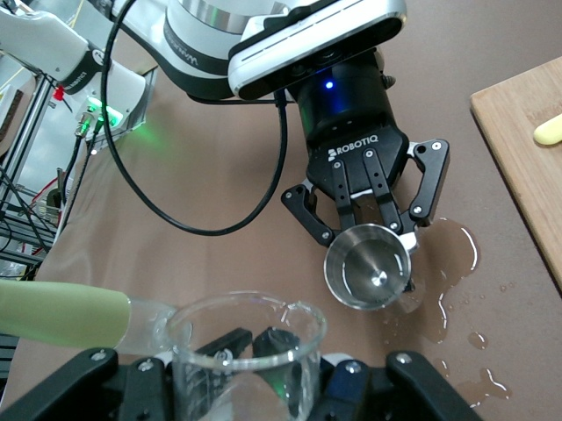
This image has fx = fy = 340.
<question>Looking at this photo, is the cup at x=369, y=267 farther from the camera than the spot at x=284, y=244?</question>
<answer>no</answer>
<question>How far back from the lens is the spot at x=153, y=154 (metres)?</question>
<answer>0.698 m</answer>
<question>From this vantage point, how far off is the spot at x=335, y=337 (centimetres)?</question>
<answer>35.5 cm</answer>
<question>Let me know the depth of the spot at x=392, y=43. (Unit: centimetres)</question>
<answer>47.3 cm</answer>
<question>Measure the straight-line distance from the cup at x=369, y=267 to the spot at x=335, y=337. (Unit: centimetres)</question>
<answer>17.2 cm</answer>
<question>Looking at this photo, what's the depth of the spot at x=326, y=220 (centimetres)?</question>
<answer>40.3 cm</answer>
